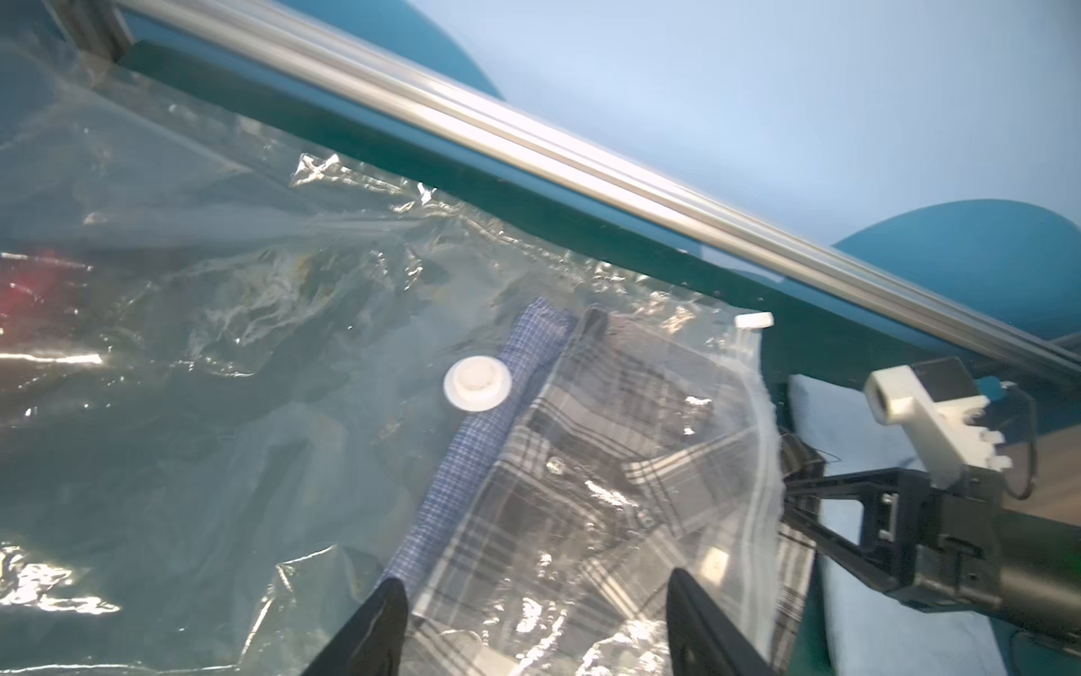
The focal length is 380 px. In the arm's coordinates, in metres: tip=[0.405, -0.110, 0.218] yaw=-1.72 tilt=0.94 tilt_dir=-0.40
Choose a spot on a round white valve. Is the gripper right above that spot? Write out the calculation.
Round white valve: pixel (478, 378)
Going straight down, the gripper lands at: (443, 538)
Gap right in the image ≈ 0.008 m
Gap up in the image ≈ 0.091 m
Image right, in the arm's axes = (cos(yaw), sin(yaw)) = (cos(-1.72), sin(-1.72)) = (-0.149, -0.989)
Image up, in the arm's axes = (-sin(yaw), cos(yaw)) = (0.989, -0.149)
Move = gap right * image right + gap up * image up = 0.008 * (-0.149, -0.989) + 0.091 * (0.989, -0.149) = (0.089, -0.021) m
Goal = tip + move = (0.405, -0.110) + (0.089, -0.021) = (0.494, -0.131) m
Distance to move = sqrt(0.089^2 + (-0.021)^2) = 0.091 m
Lined up (within 0.02 m)? 0.091 >= 0.02, so no
